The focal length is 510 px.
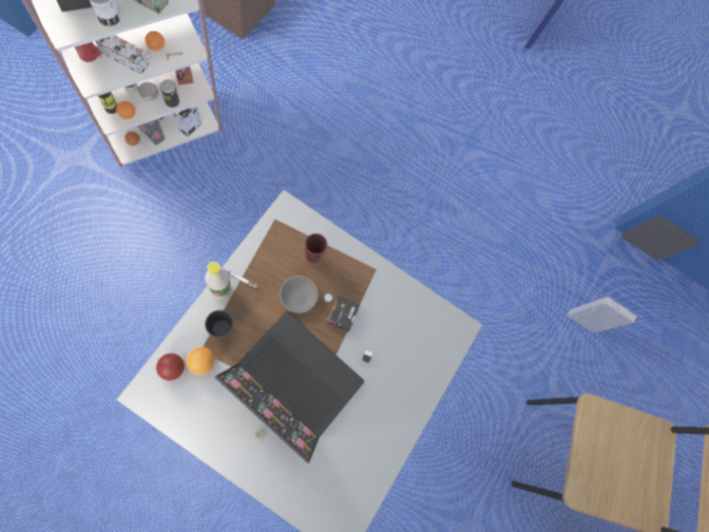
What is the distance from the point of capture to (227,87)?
2685 mm

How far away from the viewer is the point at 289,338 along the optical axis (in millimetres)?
1437

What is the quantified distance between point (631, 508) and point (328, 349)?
4.603 feet

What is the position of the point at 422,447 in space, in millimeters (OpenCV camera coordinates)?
(311, 829, 2330)

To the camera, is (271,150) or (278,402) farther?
(271,150)

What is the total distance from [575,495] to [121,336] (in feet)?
6.485

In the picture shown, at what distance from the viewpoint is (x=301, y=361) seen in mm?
1424

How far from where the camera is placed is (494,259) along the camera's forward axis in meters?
2.660

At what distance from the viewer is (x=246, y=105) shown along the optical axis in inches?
105.26

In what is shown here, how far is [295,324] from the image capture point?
4.760 ft

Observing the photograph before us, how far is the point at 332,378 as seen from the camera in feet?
4.678

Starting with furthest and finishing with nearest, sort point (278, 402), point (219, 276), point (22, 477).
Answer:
point (22, 477), point (278, 402), point (219, 276)

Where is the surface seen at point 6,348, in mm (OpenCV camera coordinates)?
(-1503, 359, 2151)

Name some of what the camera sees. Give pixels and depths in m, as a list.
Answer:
- ball [170, 366]: 1.306 m
- cup [315, 247]: 1.516 m
- box [343, 314]: 1.465 m

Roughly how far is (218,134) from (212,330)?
1502 millimetres

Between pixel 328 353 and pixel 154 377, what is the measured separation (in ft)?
1.571

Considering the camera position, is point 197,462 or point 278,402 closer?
point 278,402

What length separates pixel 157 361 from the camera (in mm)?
1324
